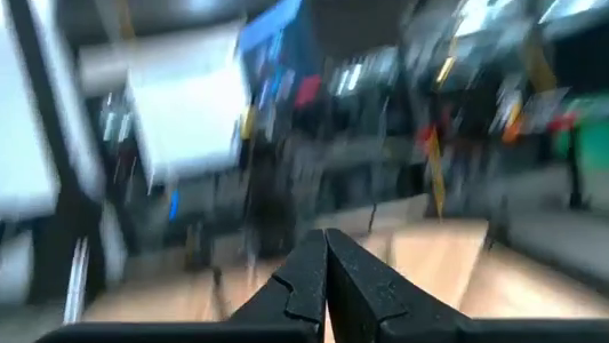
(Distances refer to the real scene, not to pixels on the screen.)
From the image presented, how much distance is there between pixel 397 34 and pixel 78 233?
3.014 metres

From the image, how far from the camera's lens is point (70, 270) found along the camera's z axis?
2.245ft

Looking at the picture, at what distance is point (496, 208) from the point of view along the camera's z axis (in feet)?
11.654

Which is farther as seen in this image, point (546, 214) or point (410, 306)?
point (546, 214)

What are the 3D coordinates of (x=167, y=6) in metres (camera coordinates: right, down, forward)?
(-0.991, -1.192, 2.661)

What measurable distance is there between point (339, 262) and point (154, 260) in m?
0.820

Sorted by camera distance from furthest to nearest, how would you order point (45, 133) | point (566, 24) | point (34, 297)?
point (566, 24) → point (34, 297) → point (45, 133)

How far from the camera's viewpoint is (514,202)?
363.4 centimetres

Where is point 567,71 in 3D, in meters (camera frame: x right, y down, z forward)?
(2.368, -0.900, 3.399)

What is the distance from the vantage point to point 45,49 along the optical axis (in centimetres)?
64.0

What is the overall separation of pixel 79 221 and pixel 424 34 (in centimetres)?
314.7

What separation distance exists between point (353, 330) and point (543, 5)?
4.155 metres

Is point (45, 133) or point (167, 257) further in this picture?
point (167, 257)

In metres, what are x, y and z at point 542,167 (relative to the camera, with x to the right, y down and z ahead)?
(2.342, -0.038, 3.694)

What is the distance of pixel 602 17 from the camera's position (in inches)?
128.71

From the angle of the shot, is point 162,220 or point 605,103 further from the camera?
point 605,103

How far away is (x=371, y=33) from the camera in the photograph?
3.110 meters

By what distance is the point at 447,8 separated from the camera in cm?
320.8

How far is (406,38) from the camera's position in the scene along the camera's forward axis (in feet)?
10.361

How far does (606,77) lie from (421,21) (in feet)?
5.556

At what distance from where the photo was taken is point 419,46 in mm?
3182

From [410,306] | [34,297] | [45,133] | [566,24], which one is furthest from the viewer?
[566,24]

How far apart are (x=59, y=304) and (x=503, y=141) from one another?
278.3cm
